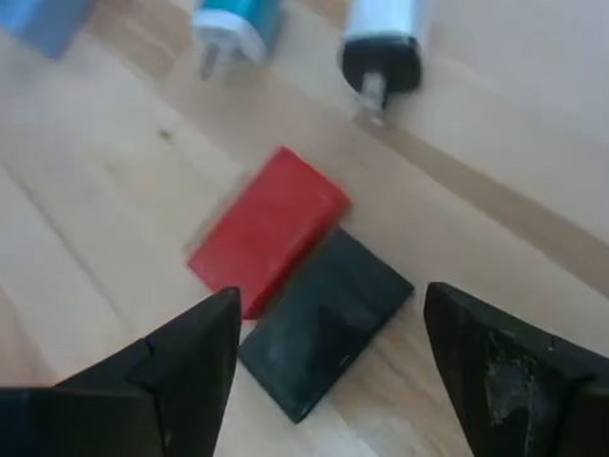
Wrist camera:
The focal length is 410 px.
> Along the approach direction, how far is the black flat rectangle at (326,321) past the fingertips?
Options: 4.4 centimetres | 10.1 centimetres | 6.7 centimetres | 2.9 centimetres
2.9 centimetres
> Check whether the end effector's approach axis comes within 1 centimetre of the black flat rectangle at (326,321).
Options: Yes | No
No
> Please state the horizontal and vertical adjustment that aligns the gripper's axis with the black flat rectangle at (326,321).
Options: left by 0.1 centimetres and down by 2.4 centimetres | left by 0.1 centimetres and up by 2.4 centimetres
left by 0.1 centimetres and down by 2.4 centimetres
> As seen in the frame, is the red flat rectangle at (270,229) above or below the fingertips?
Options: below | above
above
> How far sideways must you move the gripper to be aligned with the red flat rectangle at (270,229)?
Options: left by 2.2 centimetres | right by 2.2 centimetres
left by 2.2 centimetres
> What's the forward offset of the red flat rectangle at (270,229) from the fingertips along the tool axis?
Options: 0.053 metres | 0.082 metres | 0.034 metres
0.053 metres
